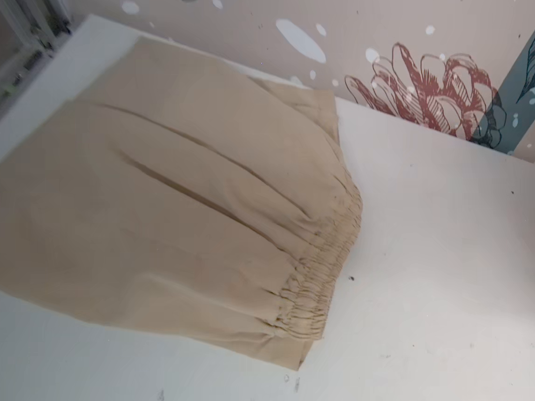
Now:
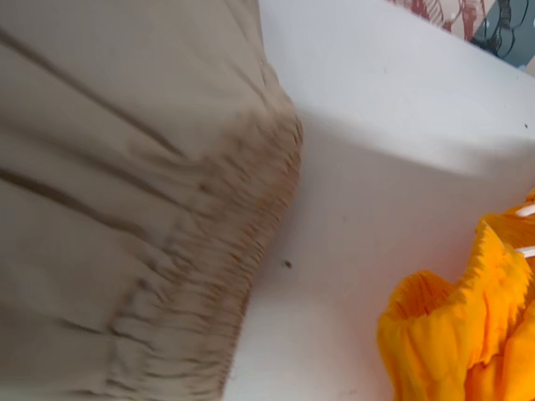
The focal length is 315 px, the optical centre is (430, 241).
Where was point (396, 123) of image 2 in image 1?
[417, 196]
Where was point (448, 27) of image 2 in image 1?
[454, 133]
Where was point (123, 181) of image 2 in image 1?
[286, 229]
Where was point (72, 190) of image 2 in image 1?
[269, 233]
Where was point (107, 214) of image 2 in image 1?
[279, 244]
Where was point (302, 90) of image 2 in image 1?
[361, 181]
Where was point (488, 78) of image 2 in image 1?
[482, 163]
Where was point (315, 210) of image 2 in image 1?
[368, 249]
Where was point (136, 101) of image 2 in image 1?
[294, 194]
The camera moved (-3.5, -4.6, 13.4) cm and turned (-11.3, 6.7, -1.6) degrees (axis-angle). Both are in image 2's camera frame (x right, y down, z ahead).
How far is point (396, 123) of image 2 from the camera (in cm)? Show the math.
In image 1: (417, 196)
Lens distortion: small, but non-square pixels can throw off triangulation
Estimated depth ≈ 27.8 cm
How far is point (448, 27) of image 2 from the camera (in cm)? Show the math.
In image 1: (454, 133)
Lens distortion: small, but non-square pixels can throw off triangulation
Estimated depth ≈ 36.0 cm
